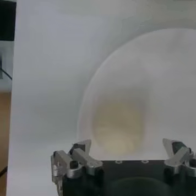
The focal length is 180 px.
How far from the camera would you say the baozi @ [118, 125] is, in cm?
28.9
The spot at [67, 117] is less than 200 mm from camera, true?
No
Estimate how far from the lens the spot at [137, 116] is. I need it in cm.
28.8
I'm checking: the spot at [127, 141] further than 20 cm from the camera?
Yes
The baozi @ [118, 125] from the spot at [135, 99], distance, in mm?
51
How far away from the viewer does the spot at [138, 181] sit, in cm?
13.3
